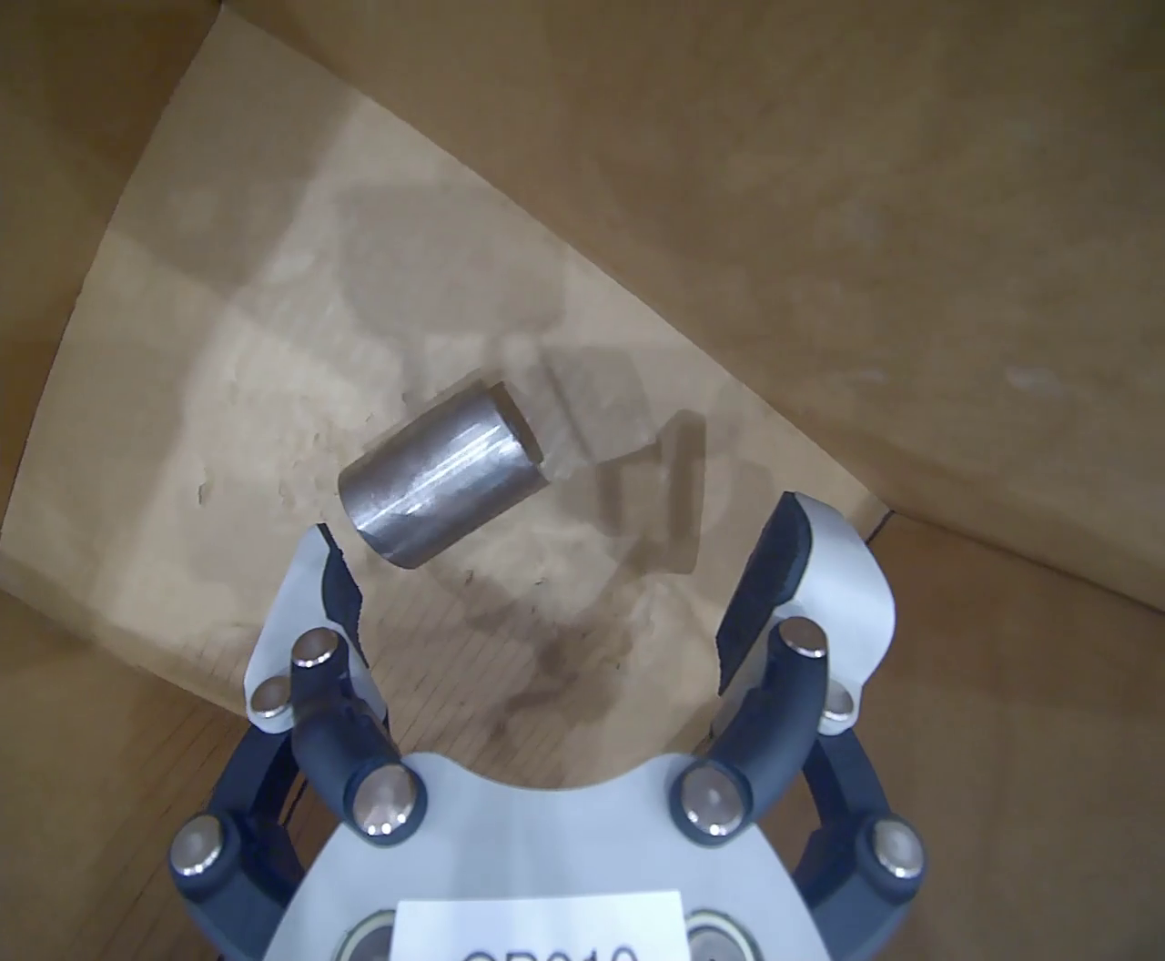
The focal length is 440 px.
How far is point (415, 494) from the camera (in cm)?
12.0
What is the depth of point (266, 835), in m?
0.070
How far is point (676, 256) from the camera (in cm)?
10.4
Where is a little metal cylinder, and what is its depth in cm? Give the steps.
Position in the image: (441, 475)
Endpoints: (408, 424), (476, 529)
Size in the image = sqrt((476 - 408)^2 + (529 - 424)^2) = 125 px
Physical size ≈ 3.6 cm
Distance = focal length * physical size / size in the image = 440 * 3.6 / 125 = 12.7 cm
